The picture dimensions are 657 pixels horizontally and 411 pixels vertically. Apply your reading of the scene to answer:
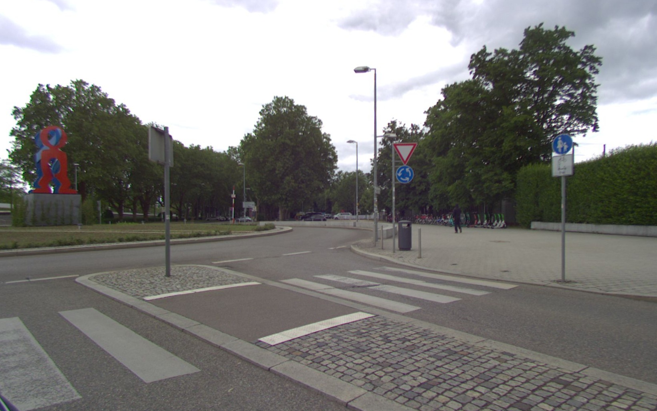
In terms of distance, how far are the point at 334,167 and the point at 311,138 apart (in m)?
8.41

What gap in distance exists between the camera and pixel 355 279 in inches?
357

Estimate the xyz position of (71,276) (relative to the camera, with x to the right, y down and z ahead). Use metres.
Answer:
(-6.56, 1.75, 10.12)

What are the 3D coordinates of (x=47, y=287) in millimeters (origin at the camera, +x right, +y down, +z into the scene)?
(-6115, 1721, 8623)

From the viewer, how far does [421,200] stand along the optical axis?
48725 millimetres

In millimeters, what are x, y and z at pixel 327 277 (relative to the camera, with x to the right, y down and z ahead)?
(-32, 1671, 9436)

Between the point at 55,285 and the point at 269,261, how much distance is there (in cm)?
583

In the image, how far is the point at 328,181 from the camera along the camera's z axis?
76730mm

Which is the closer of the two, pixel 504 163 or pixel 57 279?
pixel 57 279

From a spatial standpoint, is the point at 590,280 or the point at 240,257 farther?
the point at 240,257

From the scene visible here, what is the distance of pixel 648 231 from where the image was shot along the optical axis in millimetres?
17803

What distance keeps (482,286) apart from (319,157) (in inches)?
2550

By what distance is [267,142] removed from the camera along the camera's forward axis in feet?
222

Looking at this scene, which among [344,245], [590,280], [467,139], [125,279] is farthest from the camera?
[467,139]

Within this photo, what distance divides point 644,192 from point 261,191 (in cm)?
5614

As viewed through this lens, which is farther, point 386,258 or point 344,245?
point 344,245

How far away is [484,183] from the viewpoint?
102 ft

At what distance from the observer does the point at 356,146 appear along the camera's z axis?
4055cm

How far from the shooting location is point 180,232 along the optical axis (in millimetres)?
24300

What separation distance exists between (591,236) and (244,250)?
16.4 meters

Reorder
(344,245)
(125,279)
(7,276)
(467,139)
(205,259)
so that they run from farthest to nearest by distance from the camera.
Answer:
(467,139), (344,245), (205,259), (7,276), (125,279)

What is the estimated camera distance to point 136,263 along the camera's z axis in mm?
12356

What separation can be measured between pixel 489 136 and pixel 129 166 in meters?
61.5
